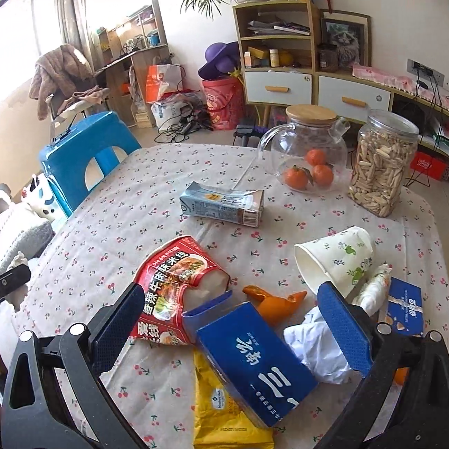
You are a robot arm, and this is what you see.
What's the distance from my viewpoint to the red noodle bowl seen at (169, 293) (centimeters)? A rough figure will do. 20 centimeters
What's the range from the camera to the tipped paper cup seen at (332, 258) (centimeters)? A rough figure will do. 20 centimeters
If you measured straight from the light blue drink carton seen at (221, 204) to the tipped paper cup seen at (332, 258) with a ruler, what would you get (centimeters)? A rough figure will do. 16 centimeters
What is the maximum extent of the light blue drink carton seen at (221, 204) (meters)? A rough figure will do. 0.12 meters
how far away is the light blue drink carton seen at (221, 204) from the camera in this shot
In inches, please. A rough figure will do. 12 inches
